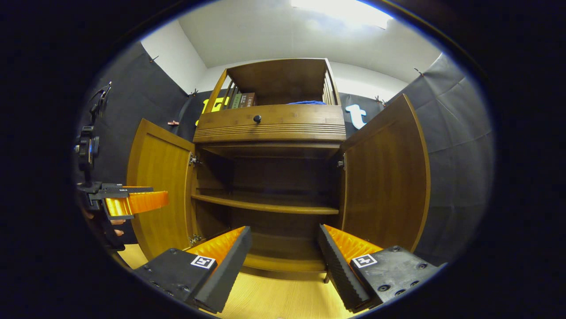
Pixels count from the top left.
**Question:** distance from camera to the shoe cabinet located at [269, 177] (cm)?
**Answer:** 78.5 cm, roughly.

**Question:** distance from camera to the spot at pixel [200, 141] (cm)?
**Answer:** 46.9 cm, roughly.

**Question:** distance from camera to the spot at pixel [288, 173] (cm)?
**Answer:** 77.8 cm, roughly.

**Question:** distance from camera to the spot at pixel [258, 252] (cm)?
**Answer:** 50.2 cm, roughly.

